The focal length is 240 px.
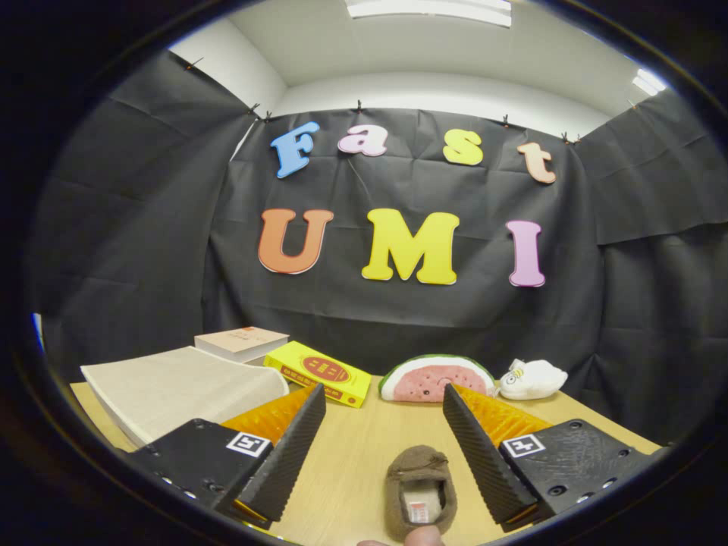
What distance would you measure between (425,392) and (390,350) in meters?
0.340

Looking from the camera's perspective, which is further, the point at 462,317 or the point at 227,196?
the point at 227,196

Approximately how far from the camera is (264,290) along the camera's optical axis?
0.956 meters

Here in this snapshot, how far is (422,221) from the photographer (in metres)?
0.905

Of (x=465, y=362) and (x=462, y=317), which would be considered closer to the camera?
(x=465, y=362)

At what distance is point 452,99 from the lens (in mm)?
930

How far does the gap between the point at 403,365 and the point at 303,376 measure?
9.72 inches

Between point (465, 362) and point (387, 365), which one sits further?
point (387, 365)

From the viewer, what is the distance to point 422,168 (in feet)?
3.028

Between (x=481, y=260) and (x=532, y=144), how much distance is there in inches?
32.24

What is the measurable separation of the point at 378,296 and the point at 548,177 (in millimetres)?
1030

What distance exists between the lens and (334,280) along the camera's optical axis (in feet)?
3.037

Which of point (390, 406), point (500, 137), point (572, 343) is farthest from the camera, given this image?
point (500, 137)

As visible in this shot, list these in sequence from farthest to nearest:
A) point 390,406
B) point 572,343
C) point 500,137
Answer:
point 500,137 > point 572,343 > point 390,406

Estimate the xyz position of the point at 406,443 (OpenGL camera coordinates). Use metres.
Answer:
(0.065, -0.369, -0.345)

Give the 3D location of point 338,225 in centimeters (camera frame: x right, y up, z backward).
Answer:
(-10.4, 21.6, -96.0)

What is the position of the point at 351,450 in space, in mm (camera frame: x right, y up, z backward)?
(-37, -360, -319)

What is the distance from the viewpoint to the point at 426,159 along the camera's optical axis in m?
0.924

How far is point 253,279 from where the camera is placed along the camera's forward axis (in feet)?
3.180

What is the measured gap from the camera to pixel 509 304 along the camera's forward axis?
31.58 inches

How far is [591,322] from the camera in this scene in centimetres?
69.4

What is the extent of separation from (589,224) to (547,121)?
786mm

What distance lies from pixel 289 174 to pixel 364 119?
0.488m
